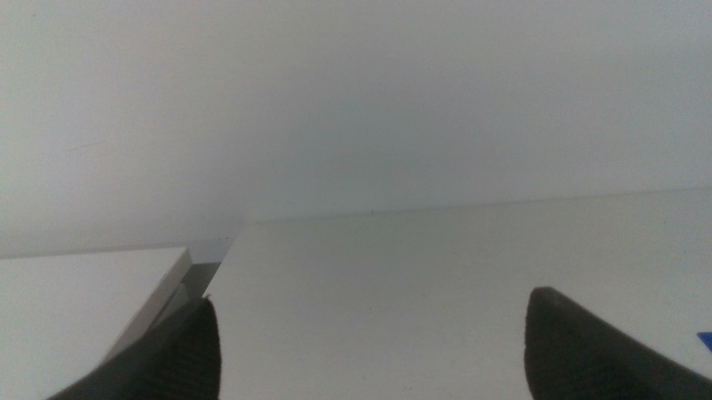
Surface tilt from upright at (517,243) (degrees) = 90 deg
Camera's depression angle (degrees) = 22 deg
